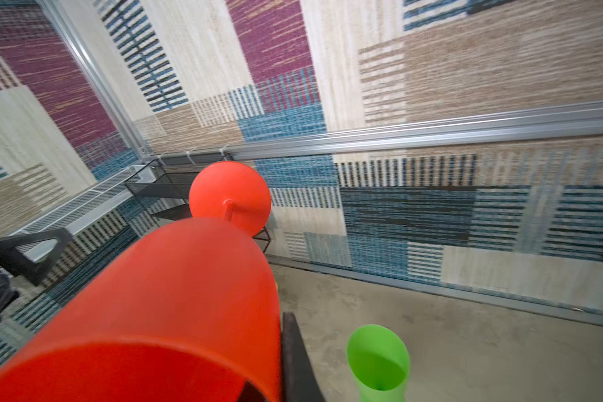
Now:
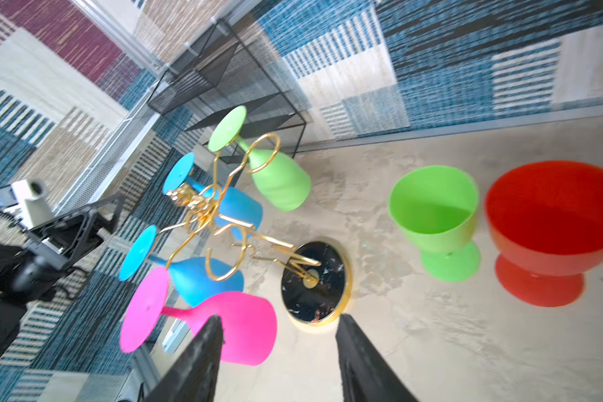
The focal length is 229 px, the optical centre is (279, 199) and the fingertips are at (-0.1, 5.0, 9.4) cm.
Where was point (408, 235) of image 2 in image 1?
[357, 382]
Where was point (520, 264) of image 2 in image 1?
out of view
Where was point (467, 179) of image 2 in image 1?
[403, 345]
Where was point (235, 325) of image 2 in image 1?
out of view
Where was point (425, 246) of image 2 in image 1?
[368, 396]
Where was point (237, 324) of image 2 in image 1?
out of view
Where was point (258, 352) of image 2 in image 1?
out of view
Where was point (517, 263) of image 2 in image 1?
out of view
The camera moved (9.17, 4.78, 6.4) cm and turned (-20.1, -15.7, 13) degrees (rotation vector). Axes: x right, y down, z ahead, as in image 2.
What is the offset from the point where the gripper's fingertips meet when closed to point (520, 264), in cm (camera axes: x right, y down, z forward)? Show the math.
In image 1: out of view, so can't triangulate
Depth by eye: about 21.2 cm
Right of the camera: about 22.4 cm
Down from the camera: about 5.7 cm
From the fingertips = (right, down, depth) - fingertips = (22.4, 5.7, 21.2) - (-0.1, 5.0, 9.4) = (22.5, 0.7, 11.8) cm
If I closed now, would that point be between the fingertips? no
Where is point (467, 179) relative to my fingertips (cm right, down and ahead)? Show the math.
In image 1: (403, 345)
Lens distortion: small, but non-square pixels can throw off triangulation
Depth by eye: about 23.7 cm
Right of the camera = (x - centre x) * depth / focal length = (467 - 279) * 23.7 / 229 = 19.5 cm
Down from the camera = (y - centre y) * depth / focal length = (179 - 199) * 23.7 / 229 = -2.1 cm
From the fingertips = (right, down, depth) - fingertips = (19.5, -2.1, 23.7) - (-0.1, 5.0, 9.4) = (19.6, -7.1, 14.3) cm
If I closed now, would that point be between the fingertips? no
